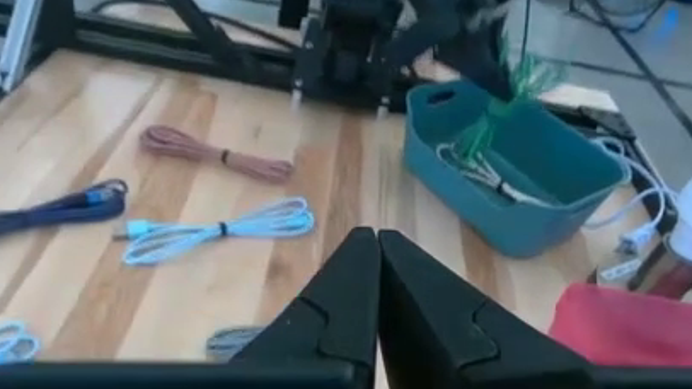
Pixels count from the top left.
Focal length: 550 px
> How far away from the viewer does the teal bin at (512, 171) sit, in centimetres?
63.3 cm
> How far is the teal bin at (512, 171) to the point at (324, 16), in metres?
0.277 m
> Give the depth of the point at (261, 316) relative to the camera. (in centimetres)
43.2 cm
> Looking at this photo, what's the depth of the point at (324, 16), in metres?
0.629 m
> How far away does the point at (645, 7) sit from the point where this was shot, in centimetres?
377.5 cm
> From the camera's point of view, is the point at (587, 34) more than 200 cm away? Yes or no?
Yes
